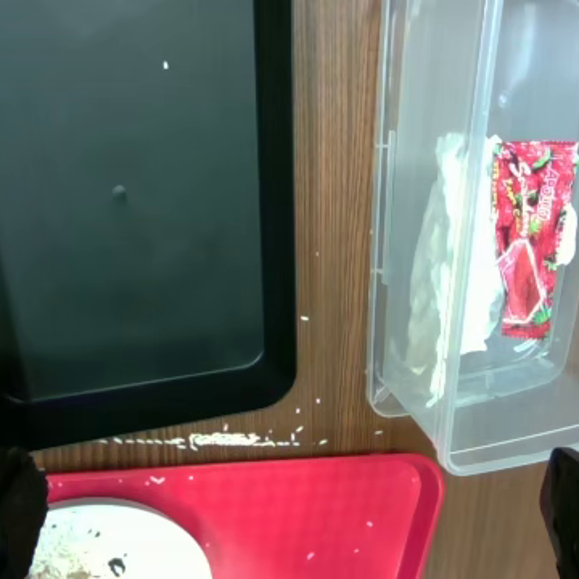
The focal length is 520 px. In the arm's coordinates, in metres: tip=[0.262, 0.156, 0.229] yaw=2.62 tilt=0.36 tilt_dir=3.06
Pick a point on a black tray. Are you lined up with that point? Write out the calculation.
Black tray: at (90, 113)
Spot straight below the gripper: (162, 233)
Error right in the image ≈ -0.034 m
Error up in the image ≈ 0.068 m
Image right, in the arm's axes = (cos(yaw), sin(yaw)) = (cos(2.62), sin(2.62)) = (-0.867, 0.498)
Image up, in the arm's axes = (-sin(yaw), cos(yaw)) = (-0.498, -0.867)
Move = error right · image right + error up · image up = -0.034 · (-0.867, 0.498) + 0.068 · (-0.498, -0.867) = (-0.004, -0.076) m
Target = tip + move = (0.262, 0.156) + (-0.004, -0.076) = (0.258, 0.080) m
Length of the move = √((-0.004)² + (-0.076)²) = 0.076 m
Lined up (within 0.02 m)? 0.076 ≥ 0.02, so no
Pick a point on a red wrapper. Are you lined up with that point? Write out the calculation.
Red wrapper: at (534, 163)
Spot straight below the gripper: (162, 233)
Error right in the image ≈ 0.233 m
Error up in the image ≈ 0.040 m
Image right, in the arm's axes = (cos(yaw), sin(yaw)) = (cos(2.62), sin(2.62)) = (-0.867, 0.498)
Image up, in the arm's axes = (-sin(yaw), cos(yaw)) = (-0.498, -0.867)
Move = error right · image right + error up · image up = 0.233 · (-0.867, 0.498) + 0.040 · (-0.498, -0.867) = (-0.222, 0.081) m
Target = tip + move = (0.262, 0.156) + (-0.222, 0.081) = (0.040, 0.237) m
Length of the move = √((-0.222)² + 0.081²) = 0.236 m
Lined up (within 0.02 m)? 0.236 ≥ 0.02, so no
